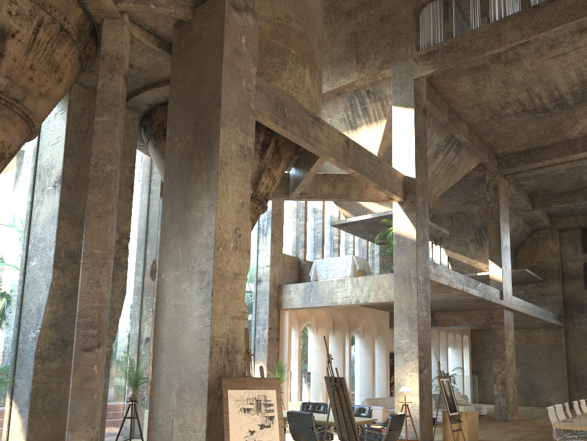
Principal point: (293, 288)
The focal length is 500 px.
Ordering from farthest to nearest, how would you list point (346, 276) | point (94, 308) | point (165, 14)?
point (346, 276), point (165, 14), point (94, 308)

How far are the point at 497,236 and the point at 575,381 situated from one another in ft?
35.4

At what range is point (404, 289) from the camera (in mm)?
11915

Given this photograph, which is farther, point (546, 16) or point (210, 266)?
point (546, 16)

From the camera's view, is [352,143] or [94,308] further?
[352,143]

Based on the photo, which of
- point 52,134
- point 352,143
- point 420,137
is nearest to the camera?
point 52,134

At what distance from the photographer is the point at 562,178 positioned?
20.2 metres

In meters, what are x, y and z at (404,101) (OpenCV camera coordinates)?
(2.78, -4.68, 12.61)

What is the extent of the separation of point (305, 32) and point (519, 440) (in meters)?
10.5

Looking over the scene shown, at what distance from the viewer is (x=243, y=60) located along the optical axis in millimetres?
6669

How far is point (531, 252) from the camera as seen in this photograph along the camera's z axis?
84.9ft

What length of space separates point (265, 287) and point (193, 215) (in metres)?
8.46

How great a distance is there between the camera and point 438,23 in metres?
12.7

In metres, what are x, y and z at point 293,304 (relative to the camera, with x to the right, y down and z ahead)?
(0.01, 0.46, 14.47)

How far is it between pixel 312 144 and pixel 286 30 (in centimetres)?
208

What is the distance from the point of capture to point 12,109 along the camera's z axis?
644 cm

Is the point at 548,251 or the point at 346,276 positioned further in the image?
the point at 548,251

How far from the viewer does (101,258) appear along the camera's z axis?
253 inches

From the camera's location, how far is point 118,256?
899cm

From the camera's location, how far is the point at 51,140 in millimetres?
8668

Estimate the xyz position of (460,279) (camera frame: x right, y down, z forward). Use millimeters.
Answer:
(4864, -273, 14665)

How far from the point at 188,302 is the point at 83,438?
2.06m

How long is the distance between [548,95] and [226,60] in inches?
452
